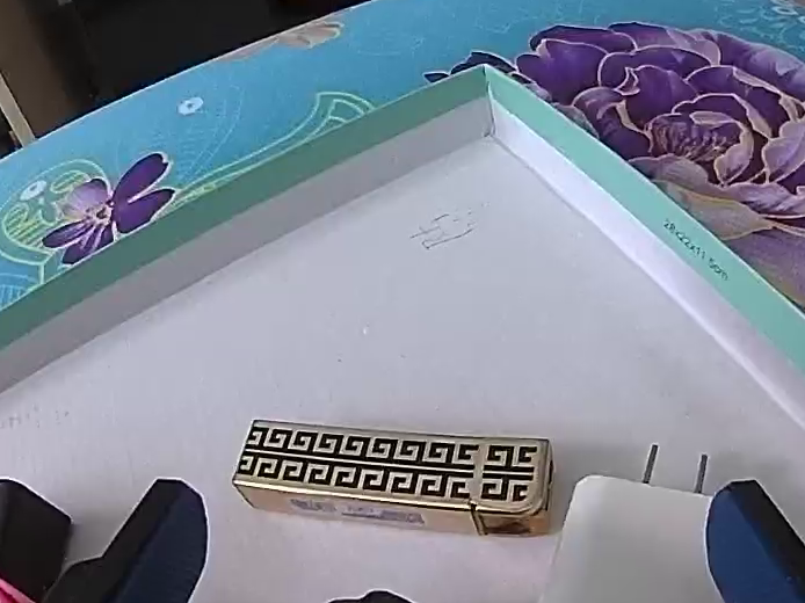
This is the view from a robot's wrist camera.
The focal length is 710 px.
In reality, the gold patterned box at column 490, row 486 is 2.3 cm wide.
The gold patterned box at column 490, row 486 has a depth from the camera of 16.1 cm.
